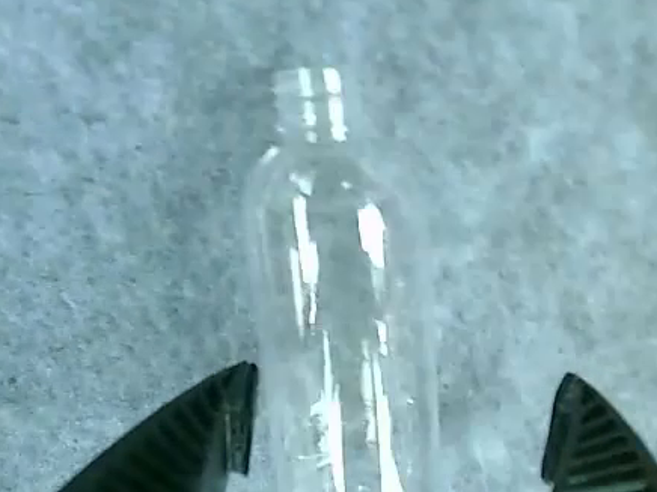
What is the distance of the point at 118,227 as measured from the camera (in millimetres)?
174

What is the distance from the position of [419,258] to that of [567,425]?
0.252ft

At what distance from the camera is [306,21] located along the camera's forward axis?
0.159 metres

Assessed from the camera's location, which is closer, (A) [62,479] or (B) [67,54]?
(B) [67,54]

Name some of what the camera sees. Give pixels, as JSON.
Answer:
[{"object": "clear open-necked plastic bottle", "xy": [344, 333]}]

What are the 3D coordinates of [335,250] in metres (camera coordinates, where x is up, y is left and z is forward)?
(-0.001, -0.002, 0.178)

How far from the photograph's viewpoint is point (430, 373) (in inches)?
7.52

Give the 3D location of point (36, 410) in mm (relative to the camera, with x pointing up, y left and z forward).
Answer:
(-47, 84, 193)

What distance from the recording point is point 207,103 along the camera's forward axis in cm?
16.4

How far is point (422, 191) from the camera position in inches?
6.81

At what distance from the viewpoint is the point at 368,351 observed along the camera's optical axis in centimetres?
18.8

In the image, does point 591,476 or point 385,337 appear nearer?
point 591,476

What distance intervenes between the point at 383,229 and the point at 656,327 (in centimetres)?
8.0

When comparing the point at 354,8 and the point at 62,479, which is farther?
the point at 62,479

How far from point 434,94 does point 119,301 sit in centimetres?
9.8

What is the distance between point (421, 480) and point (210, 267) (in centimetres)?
9.1

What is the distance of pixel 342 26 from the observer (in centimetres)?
15.9

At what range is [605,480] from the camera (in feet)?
0.310
